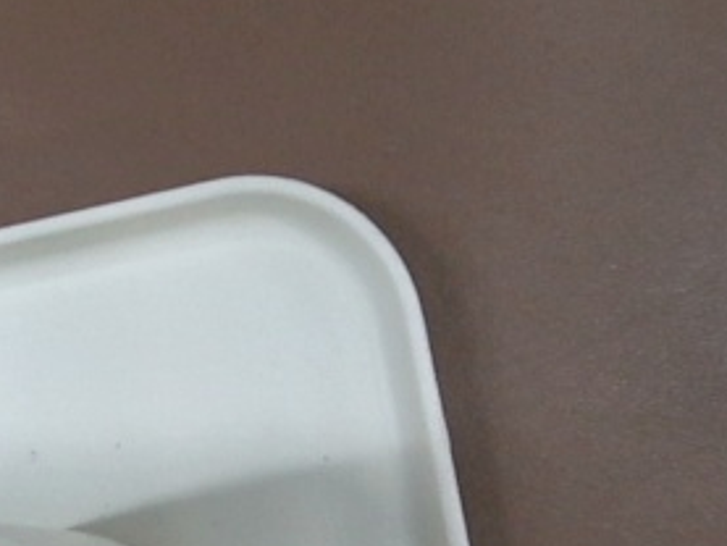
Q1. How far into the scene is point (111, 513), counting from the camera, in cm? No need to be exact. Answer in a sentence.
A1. It's 20 centimeters away.

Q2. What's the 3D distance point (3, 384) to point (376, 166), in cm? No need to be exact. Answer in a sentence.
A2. I get 9 centimeters.

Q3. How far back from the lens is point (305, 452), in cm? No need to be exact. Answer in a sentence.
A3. Its depth is about 20 centimeters.

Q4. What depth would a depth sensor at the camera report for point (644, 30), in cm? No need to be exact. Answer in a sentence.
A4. I'd estimate 21 centimeters.

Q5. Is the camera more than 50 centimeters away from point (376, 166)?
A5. no

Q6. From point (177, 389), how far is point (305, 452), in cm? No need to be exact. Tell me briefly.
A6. About 3 centimeters.

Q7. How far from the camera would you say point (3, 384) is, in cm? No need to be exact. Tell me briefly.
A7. Approximately 20 centimeters.

